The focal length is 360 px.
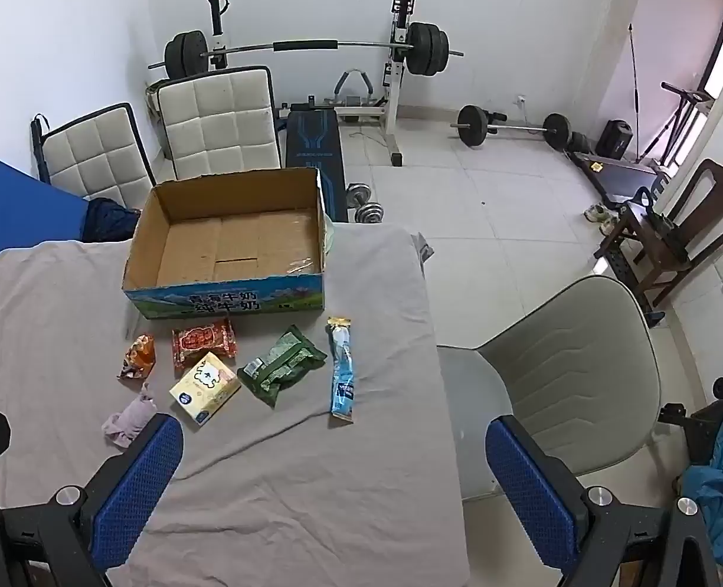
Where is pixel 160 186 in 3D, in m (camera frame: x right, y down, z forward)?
(-0.381, -0.211, 0.602)

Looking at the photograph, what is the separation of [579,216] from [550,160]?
0.574 meters

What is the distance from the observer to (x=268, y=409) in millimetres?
503

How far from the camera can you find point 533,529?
77 millimetres

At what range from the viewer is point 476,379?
86.1cm

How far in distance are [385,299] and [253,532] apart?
16.85 inches

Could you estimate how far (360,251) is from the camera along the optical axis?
2.238 ft

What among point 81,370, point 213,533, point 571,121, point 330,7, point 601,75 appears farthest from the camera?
point 571,121

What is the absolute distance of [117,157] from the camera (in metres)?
0.961

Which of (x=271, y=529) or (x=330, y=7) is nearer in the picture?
(x=271, y=529)

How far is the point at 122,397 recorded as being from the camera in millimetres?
480

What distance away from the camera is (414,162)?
2015 millimetres

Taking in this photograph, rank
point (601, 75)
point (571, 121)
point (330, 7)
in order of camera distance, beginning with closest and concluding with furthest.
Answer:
point (330, 7), point (601, 75), point (571, 121)

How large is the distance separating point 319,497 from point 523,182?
2159mm

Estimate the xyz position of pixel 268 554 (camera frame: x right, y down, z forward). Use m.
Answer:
(-0.119, 0.350, 0.385)

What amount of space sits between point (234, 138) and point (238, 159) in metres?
0.082

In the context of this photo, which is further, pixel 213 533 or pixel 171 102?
pixel 171 102

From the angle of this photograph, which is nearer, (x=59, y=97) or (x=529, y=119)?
(x=59, y=97)

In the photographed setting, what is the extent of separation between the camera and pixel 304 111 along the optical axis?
74.21 inches

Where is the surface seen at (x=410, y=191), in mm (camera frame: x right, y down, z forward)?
(261, -536, 1857)

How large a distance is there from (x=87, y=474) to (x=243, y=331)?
364 millimetres

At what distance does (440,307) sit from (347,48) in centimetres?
156.4

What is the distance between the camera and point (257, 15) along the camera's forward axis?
153.0 cm
